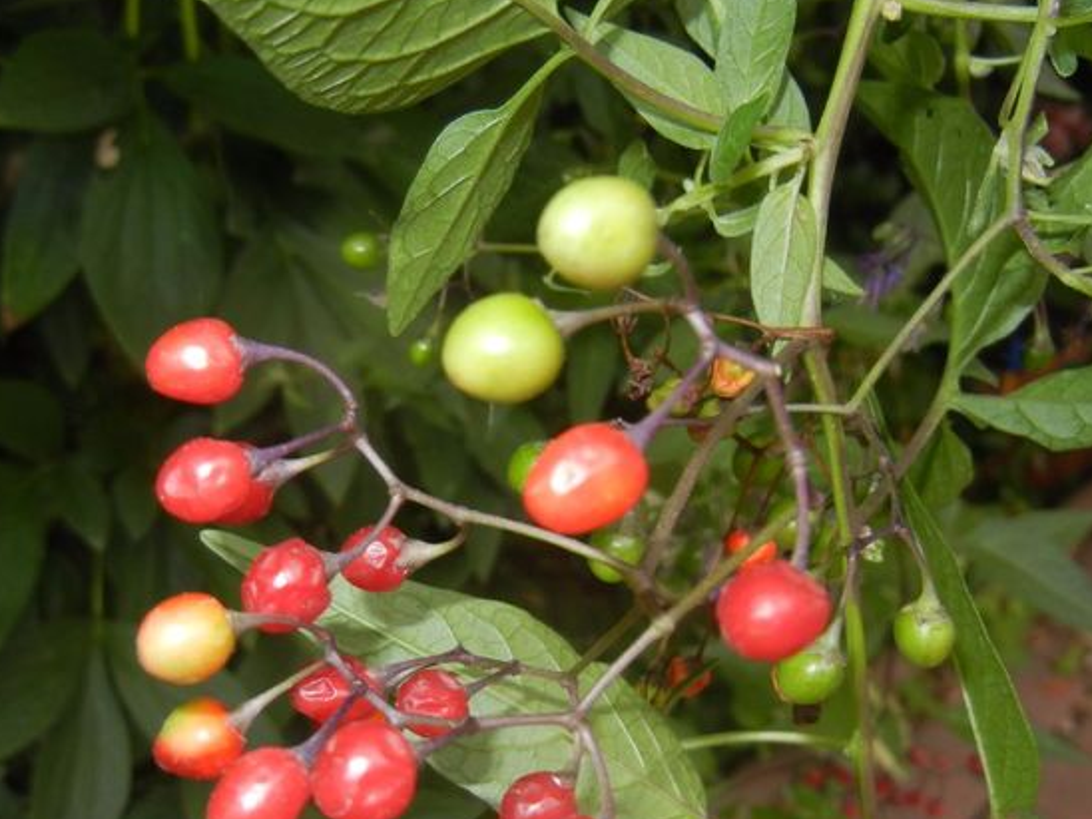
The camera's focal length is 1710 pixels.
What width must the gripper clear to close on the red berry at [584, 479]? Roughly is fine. 1 centimetre
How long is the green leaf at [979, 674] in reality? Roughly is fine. 4 centimetres
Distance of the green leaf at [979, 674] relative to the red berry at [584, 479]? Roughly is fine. 7 centimetres
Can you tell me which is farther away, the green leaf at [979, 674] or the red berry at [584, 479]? the green leaf
